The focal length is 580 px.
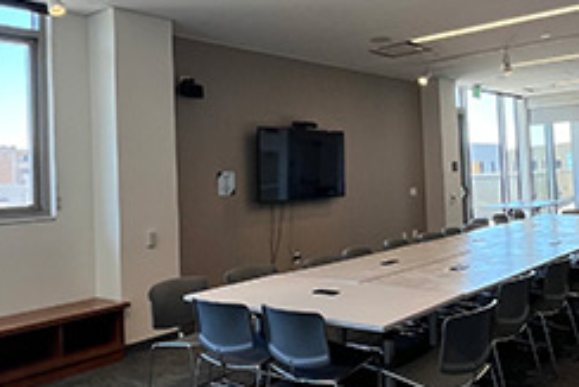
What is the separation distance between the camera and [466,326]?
2.94 metres

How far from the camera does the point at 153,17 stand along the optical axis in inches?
222

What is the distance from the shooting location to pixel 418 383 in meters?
2.94

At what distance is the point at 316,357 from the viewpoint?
125 inches

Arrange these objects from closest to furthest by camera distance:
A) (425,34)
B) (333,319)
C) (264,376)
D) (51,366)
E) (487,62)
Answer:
(333,319) → (264,376) → (51,366) → (425,34) → (487,62)

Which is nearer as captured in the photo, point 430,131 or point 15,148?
point 15,148

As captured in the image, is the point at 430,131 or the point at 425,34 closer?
the point at 425,34

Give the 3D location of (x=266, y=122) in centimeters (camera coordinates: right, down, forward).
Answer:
(-21, -89, 714)

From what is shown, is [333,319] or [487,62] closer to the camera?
[333,319]

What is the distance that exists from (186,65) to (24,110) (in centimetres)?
162

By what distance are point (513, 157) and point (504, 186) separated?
2.67 feet

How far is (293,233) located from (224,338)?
3.86 m

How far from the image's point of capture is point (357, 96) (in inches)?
329

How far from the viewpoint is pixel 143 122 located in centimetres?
560

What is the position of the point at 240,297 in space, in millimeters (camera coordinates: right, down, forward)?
(-270, 654, 3840)

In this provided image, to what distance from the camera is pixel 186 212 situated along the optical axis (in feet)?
20.8

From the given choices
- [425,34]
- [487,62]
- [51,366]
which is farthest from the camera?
[487,62]

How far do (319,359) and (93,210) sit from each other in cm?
331

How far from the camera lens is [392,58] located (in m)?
7.64

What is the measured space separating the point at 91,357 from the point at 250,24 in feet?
11.1

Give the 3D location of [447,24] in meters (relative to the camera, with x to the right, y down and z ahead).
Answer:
(1.74, -1.83, 5.94)

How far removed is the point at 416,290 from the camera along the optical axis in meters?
3.63

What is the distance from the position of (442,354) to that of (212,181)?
4059mm
